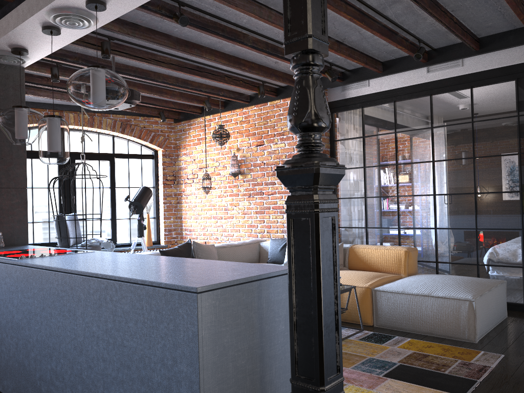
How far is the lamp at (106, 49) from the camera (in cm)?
418.7
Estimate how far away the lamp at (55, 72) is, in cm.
485.9
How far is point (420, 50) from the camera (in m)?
4.439
